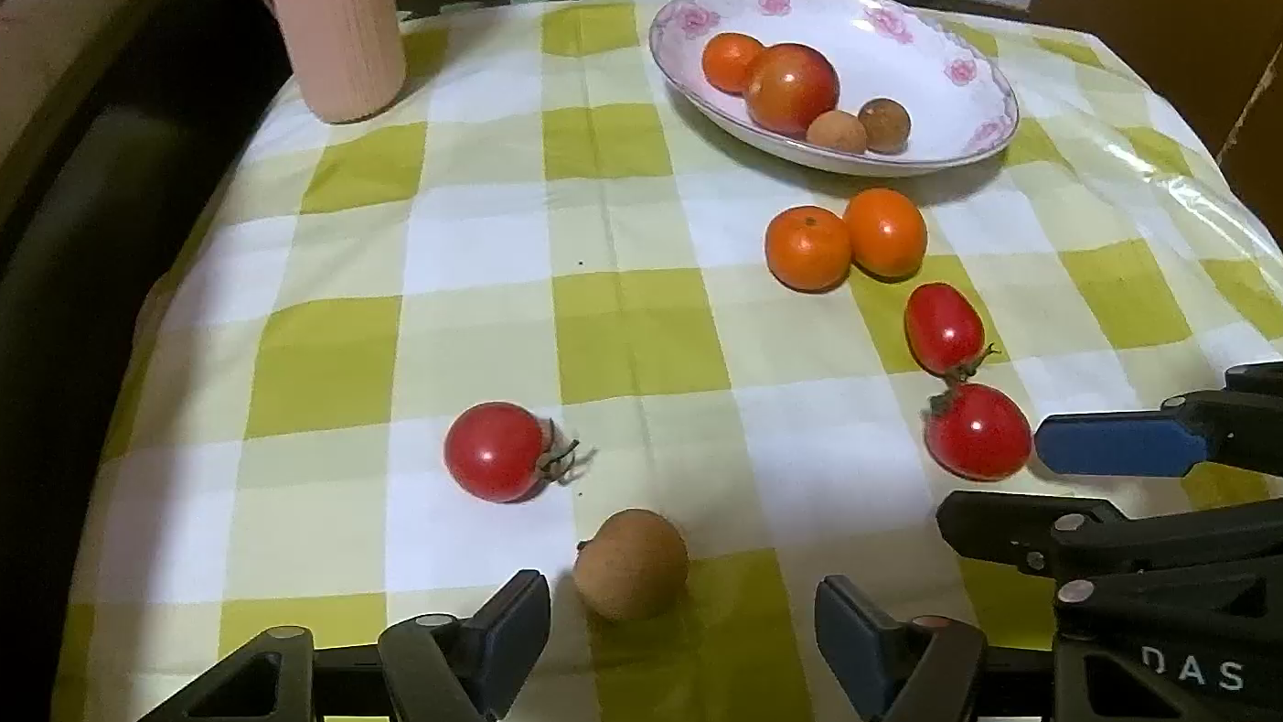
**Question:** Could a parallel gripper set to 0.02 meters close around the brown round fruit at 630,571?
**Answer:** no

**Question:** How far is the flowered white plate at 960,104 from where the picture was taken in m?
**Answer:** 0.311

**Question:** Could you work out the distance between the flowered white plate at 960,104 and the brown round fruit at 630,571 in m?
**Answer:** 0.298

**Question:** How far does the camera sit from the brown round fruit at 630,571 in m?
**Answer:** 0.169

